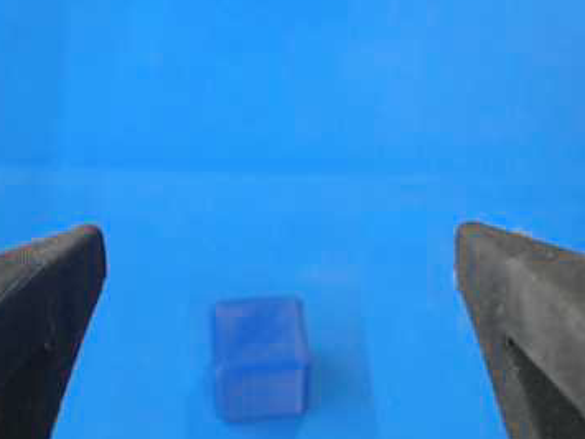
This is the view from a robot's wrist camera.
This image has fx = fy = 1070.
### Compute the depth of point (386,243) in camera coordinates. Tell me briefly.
Roughly 51.9 cm.

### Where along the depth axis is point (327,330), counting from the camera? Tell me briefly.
Point (327,330) sits about 48.5 cm away.

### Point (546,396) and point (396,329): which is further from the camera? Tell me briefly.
Point (396,329).

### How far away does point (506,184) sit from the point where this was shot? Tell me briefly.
Roughly 54.6 cm from the viewpoint.

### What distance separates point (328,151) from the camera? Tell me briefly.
Looks like 55.6 cm.

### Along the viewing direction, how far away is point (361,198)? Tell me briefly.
53.6 cm, roughly.

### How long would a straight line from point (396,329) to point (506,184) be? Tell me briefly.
~10.9 cm

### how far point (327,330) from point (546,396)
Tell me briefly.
About 35.4 cm.

